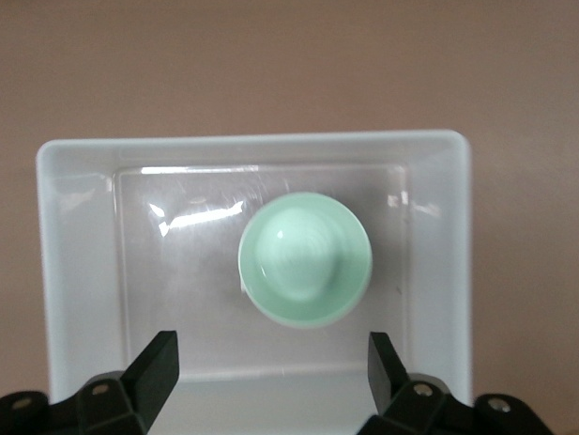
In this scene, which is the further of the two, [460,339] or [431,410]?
[460,339]

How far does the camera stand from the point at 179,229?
367mm

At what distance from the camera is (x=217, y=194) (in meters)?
0.367

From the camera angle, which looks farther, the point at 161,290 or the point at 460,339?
the point at 161,290

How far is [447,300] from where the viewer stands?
29.9cm

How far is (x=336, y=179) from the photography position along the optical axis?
0.370 meters

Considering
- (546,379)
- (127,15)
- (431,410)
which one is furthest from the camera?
(546,379)

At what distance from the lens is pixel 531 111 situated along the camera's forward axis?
37.6 cm

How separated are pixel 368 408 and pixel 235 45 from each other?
399mm

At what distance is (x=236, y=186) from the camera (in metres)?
0.367

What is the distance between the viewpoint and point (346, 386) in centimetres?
37.8

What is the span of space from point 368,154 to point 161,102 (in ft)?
0.687

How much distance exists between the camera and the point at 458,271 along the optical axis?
0.928 feet

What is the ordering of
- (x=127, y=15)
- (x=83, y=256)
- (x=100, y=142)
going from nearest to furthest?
1. (x=100, y=142)
2. (x=83, y=256)
3. (x=127, y=15)

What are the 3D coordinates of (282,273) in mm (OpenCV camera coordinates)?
(-7, 58, 372)

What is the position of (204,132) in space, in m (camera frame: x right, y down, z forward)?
(-0.085, -0.085, 0.366)

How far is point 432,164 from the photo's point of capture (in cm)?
31.9

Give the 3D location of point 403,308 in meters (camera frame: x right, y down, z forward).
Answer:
(0.119, 0.096, 0.379)

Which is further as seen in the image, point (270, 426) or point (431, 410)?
point (270, 426)

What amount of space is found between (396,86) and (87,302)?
35.6 centimetres

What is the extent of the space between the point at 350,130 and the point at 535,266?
0.246 metres

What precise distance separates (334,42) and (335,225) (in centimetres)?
18.6

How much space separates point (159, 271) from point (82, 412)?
0.918 ft
